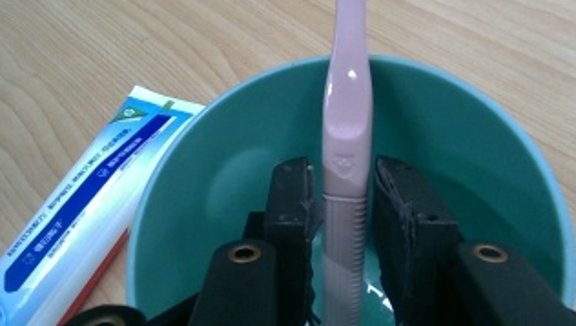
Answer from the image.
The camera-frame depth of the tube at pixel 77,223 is 180 mm.
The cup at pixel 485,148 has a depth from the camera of 95 mm.
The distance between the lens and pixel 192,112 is 222 mm.
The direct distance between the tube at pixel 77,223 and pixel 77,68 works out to 139 mm.
